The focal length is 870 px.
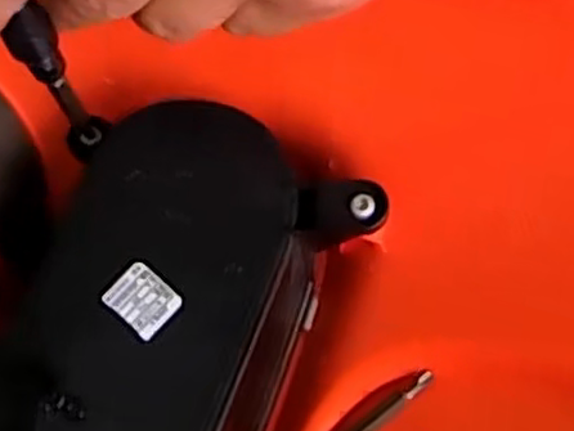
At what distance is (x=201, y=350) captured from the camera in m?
0.251

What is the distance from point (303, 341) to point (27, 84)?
14.4 centimetres

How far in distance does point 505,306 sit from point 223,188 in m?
0.092

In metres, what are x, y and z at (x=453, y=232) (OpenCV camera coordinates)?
(0.051, 0.005, 0.265)

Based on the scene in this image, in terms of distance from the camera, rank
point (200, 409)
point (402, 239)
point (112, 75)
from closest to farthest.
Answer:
point (200, 409) < point (402, 239) < point (112, 75)

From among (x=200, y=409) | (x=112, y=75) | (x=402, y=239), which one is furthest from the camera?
(x=112, y=75)

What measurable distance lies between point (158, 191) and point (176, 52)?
0.186ft

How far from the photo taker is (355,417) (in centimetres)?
28.1

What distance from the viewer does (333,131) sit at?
0.922 feet

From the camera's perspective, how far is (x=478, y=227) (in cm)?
26.0

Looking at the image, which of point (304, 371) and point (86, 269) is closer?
point (86, 269)

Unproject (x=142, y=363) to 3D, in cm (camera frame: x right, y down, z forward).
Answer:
(-4.1, 4.2, 25.1)

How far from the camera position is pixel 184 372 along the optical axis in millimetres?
249

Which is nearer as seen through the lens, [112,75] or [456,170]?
[456,170]

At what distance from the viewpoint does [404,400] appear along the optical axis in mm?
276

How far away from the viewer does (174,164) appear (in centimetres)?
26.7

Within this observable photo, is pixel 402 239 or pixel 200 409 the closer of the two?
pixel 200 409

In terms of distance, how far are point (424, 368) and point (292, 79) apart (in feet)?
0.333

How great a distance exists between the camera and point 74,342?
253mm

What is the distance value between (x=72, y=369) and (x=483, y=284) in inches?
4.84

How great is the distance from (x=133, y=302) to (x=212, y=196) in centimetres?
3.9

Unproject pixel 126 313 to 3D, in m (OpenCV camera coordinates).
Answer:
(-0.046, 0.028, 0.256)

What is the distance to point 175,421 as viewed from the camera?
0.245 meters
